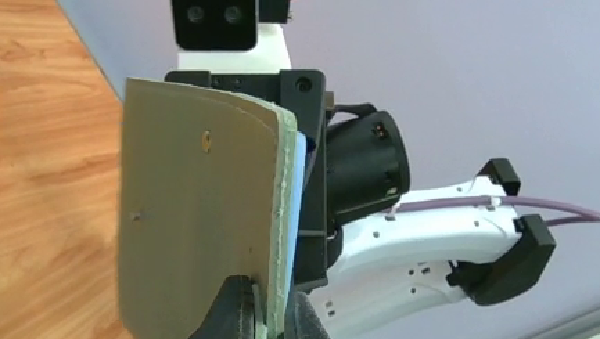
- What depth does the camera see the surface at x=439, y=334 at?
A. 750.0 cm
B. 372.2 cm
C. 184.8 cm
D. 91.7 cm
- D
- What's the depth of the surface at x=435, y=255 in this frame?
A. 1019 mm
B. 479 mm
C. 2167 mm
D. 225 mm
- B
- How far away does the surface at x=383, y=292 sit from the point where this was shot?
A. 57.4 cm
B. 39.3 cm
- A
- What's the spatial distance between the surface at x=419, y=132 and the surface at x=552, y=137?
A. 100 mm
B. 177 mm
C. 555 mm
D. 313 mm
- B
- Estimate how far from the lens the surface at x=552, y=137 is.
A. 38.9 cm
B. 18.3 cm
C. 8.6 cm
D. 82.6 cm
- D
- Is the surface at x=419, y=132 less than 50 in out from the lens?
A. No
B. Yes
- B
